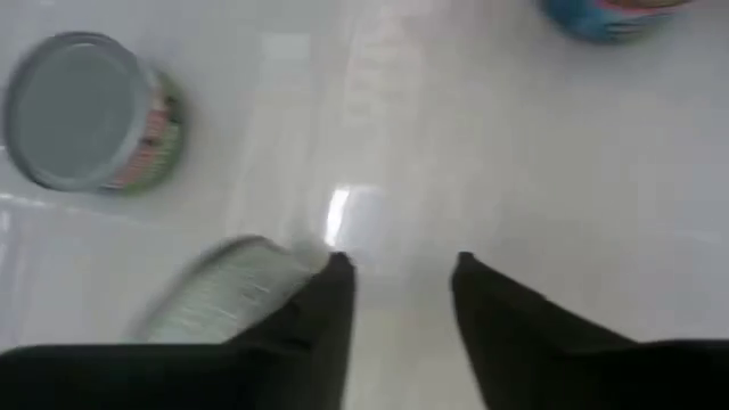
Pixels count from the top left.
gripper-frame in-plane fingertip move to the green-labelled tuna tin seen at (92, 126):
14.9 centimetres left and 3.1 centimetres up
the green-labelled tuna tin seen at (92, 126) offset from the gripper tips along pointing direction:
9.0 centimetres
